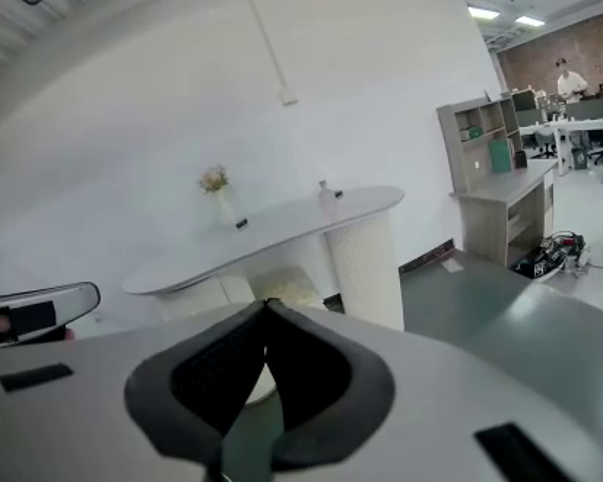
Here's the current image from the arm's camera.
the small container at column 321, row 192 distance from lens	932 mm.
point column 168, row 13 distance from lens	688 mm.
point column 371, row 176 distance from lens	1238 mm.
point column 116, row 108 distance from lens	813 mm.
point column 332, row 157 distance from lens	1157 mm.
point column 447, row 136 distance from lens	1229 mm.
